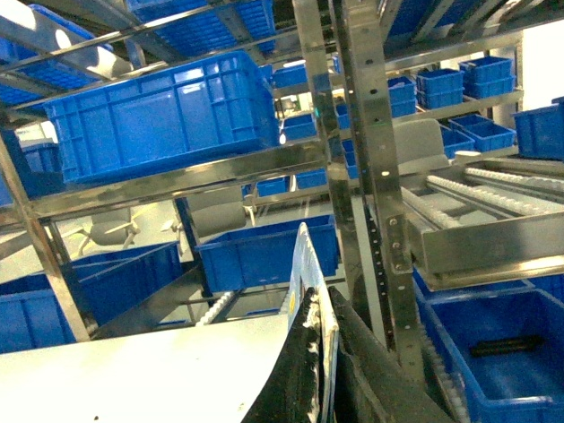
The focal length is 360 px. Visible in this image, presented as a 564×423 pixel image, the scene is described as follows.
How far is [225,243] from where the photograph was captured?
3.890 feet

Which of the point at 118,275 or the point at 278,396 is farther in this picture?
the point at 118,275

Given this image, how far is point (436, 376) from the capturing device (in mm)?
1004

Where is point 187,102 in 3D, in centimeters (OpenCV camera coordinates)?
(-17.2, -20.0, 67.0)

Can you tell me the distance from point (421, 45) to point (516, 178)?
549mm

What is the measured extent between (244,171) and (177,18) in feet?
1.587

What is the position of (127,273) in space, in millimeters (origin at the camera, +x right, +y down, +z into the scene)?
(-502, 204, 1184)

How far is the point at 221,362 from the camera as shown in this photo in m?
0.669

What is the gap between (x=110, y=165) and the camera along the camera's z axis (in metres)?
0.709

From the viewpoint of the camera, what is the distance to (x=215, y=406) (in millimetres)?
566

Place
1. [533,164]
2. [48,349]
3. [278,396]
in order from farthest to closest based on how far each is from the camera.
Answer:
[533,164] > [48,349] > [278,396]

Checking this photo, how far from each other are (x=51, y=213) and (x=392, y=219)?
0.692 meters

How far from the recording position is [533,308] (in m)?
1.052

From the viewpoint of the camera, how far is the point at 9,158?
2.430 ft

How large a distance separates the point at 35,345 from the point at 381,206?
0.965 meters

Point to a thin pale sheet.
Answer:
[302,283]

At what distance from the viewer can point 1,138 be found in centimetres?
72.9

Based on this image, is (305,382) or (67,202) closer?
(305,382)
